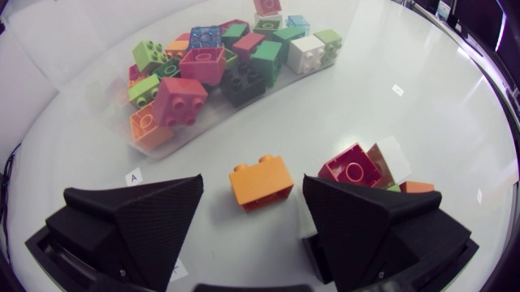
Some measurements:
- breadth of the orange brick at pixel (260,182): 32 mm
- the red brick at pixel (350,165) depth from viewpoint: 105 mm
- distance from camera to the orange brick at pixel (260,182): 96 mm
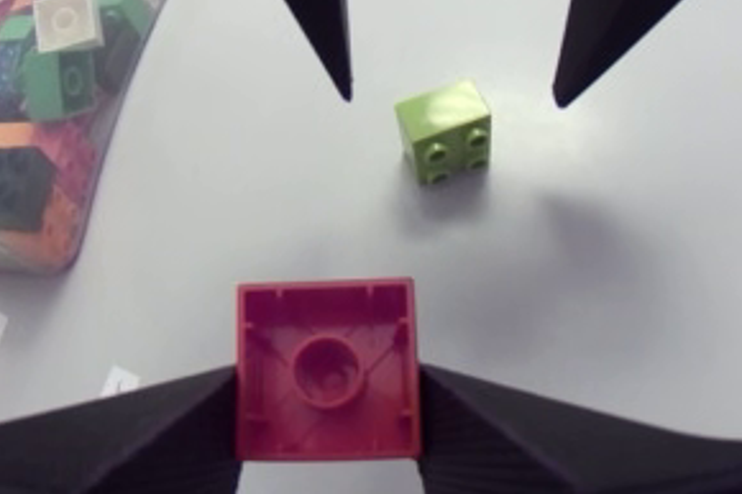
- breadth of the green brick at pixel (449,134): 34 mm
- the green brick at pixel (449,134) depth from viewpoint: 204 mm
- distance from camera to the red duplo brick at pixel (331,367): 103 mm
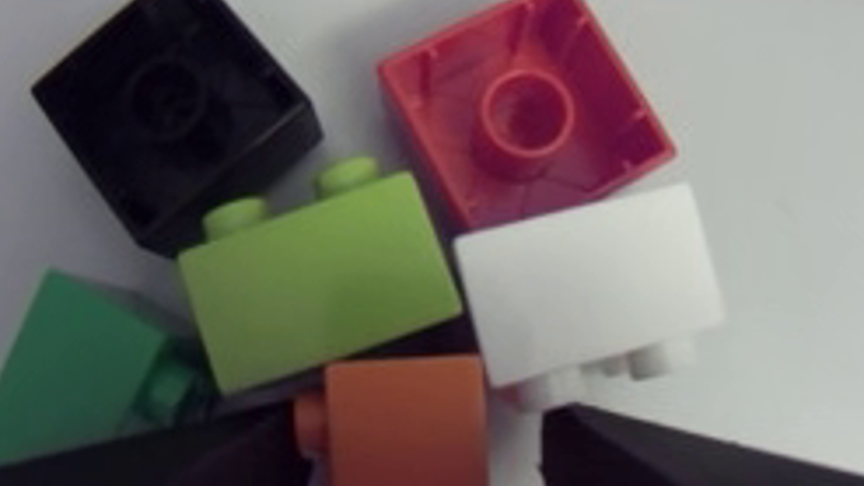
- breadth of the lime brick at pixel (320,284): 20 mm
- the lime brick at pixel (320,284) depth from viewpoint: 96 mm
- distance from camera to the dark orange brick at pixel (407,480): 117 mm
